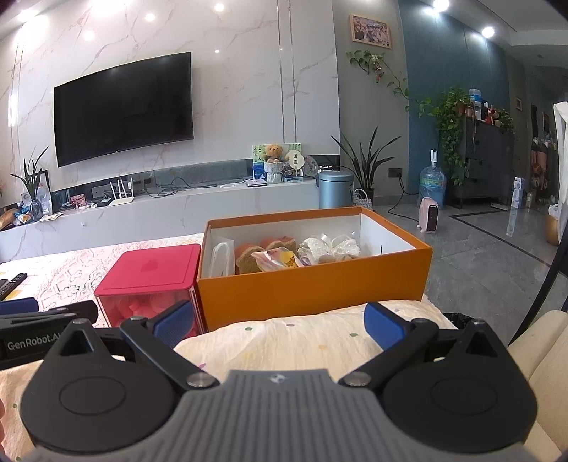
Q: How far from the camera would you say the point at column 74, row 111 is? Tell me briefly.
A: About 1.37 meters from the camera.
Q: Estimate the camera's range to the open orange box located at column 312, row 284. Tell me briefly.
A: 0.27 meters or so.
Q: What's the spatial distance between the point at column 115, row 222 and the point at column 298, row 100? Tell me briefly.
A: About 1.63 meters.
